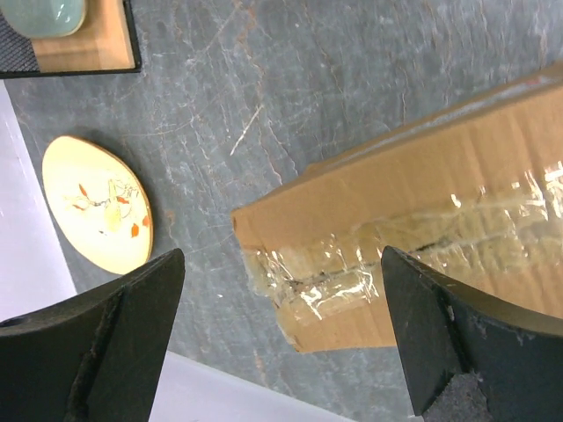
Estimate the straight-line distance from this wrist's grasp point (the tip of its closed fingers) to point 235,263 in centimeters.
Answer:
29.1

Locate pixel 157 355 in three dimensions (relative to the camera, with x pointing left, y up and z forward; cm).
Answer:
(4.5, -5.0, 11.8)

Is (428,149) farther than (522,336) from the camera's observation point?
Yes

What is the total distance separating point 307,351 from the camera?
23.5 centimetres

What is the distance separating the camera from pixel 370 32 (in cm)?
27.0

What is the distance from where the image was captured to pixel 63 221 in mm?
516

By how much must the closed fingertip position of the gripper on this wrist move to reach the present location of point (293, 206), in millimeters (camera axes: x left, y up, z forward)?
(-6, 22, 51)

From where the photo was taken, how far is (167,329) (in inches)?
5.10

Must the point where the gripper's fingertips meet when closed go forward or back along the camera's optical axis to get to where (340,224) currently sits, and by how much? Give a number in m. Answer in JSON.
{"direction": "forward", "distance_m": 0.042}

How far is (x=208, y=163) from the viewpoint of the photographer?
38.7 centimetres

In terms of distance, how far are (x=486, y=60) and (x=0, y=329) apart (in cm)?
30.0

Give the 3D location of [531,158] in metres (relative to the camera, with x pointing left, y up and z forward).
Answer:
(-0.102, 0.022, 0.143)

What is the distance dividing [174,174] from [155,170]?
0.099ft

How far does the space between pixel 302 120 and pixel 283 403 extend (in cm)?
40.6

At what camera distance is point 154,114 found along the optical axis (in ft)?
1.287

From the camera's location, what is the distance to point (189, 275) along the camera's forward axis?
47.7 centimetres

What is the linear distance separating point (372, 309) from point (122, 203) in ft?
1.247

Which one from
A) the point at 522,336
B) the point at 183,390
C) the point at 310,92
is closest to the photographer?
the point at 522,336

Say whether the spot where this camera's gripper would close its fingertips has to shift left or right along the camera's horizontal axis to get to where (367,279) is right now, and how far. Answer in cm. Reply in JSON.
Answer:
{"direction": "right", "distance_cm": 4.8}

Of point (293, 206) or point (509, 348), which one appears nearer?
point (509, 348)

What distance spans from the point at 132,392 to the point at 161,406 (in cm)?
55.9

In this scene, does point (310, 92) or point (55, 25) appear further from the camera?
point (55, 25)

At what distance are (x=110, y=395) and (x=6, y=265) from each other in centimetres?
60.1

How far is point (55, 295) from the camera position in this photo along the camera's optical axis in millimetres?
617

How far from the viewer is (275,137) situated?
0.340m

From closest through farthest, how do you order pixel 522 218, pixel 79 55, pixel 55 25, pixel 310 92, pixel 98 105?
pixel 522 218 < pixel 310 92 < pixel 55 25 < pixel 79 55 < pixel 98 105

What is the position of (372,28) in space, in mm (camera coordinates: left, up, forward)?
(-67, 144, 268)
